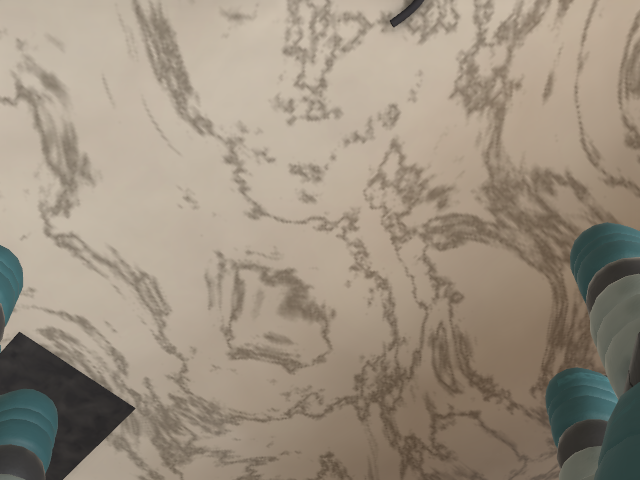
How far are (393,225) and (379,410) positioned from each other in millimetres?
385

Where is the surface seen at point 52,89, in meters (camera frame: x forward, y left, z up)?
(0.818, 0.395, 0.222)

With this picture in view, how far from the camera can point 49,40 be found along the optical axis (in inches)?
31.20

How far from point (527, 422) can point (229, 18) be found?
928 mm

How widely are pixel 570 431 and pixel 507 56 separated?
0.817m

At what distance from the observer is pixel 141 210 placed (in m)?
0.897

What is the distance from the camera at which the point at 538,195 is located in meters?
0.923

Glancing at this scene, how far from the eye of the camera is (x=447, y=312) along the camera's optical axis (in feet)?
3.283

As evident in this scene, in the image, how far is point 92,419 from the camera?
41.21 inches

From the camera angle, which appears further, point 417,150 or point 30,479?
point 417,150

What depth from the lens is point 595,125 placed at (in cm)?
88.2

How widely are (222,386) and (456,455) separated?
1.639ft

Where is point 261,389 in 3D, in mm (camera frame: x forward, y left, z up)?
(1044, 110, -282)

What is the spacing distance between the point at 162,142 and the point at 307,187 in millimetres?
236

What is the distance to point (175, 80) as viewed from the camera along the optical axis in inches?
32.38

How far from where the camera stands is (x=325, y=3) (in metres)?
0.793

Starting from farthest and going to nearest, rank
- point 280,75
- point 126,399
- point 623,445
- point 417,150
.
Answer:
point 126,399 > point 417,150 > point 280,75 > point 623,445

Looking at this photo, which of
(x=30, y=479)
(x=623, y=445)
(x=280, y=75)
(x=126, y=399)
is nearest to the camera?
(x=623, y=445)

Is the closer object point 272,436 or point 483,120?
point 483,120

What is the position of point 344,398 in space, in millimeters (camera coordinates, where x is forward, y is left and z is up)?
(1062, -47, -304)

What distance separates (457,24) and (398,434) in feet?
2.501

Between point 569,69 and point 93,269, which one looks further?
point 93,269

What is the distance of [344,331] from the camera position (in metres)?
1.005
